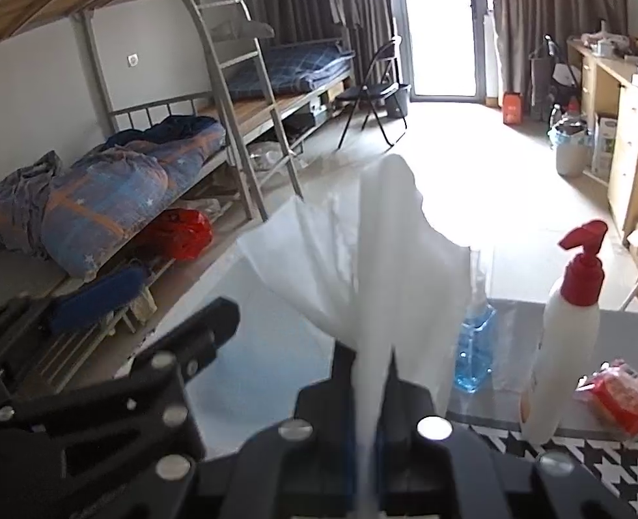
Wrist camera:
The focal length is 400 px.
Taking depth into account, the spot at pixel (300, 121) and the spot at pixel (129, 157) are 73 in apart.
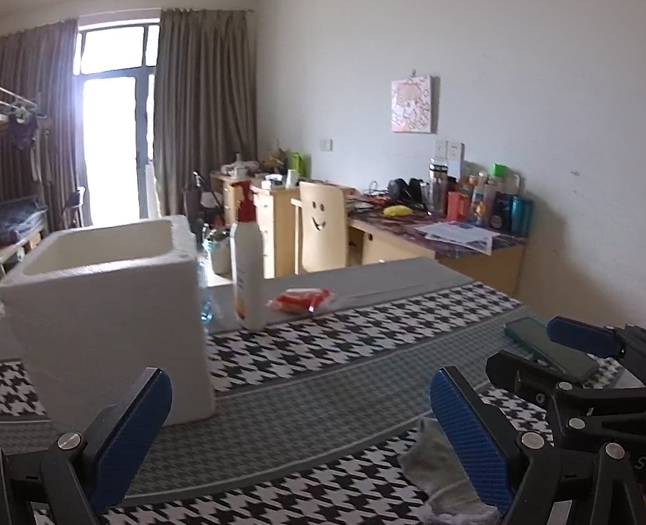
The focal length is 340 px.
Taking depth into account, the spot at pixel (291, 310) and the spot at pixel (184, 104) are 143 in apart.
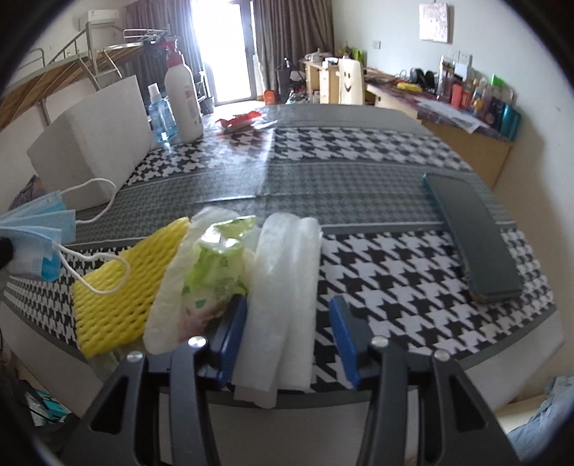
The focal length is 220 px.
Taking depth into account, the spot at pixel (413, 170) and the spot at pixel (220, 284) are 11 in apart.
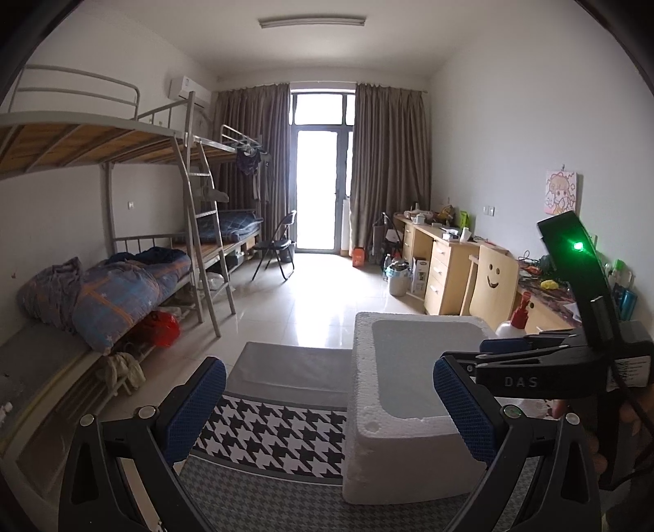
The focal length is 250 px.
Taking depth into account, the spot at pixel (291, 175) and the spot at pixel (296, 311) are 90 in apart.
